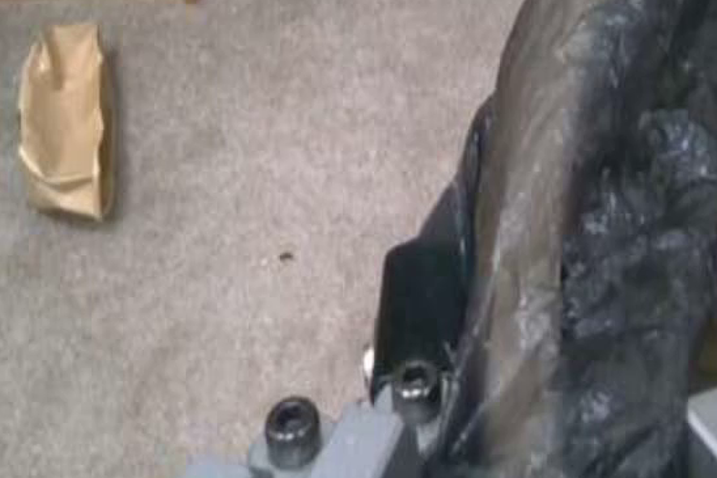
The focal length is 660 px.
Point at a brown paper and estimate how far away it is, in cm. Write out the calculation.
Location: (64, 93)
Opposite edges: (65, 25), (65, 211)
Span in the image = 211 - 25 = 186 px
Actual span ≈ 19.3 cm
Depth = focal length * actual span / span in the image = 660 * 19.3 / 186 = 68.5 cm
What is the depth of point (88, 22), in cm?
75.1
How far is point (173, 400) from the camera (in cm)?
57.2
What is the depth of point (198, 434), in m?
0.555
